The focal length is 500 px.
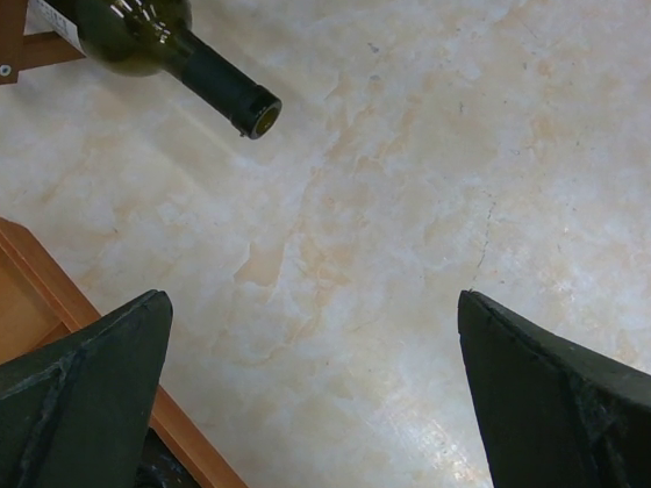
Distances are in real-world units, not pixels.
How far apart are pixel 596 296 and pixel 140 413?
1.079 ft

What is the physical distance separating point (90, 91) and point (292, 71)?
0.518ft

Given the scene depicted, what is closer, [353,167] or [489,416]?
[489,416]

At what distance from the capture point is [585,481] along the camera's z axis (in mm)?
82

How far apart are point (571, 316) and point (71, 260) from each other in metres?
0.356

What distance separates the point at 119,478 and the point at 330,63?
1.119ft

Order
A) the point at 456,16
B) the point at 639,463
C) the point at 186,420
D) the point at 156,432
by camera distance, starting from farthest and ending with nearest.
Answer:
the point at 456,16, the point at 186,420, the point at 156,432, the point at 639,463

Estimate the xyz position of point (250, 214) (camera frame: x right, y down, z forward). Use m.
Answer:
(-0.055, -0.022, 0.364)

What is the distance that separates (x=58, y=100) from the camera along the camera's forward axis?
0.381 metres

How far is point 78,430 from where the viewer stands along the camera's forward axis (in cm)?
9.0

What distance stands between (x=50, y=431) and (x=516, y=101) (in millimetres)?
381

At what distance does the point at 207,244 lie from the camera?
35.9 cm

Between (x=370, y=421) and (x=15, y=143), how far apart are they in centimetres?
33.3

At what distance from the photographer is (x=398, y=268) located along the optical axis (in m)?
0.356

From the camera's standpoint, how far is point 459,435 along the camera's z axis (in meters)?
0.335

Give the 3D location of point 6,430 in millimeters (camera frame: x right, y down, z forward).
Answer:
(-44, 26, 68)

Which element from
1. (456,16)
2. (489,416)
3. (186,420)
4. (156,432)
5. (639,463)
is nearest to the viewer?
(639,463)

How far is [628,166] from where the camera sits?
1.216ft

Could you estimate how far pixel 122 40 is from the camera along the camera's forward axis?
0.941ft

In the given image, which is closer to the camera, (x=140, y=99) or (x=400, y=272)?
(x=400, y=272)

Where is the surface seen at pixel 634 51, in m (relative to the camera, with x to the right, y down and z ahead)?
(0.237, -0.148, 0.388)

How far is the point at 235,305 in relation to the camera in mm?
351

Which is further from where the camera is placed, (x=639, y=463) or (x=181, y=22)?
(x=181, y=22)
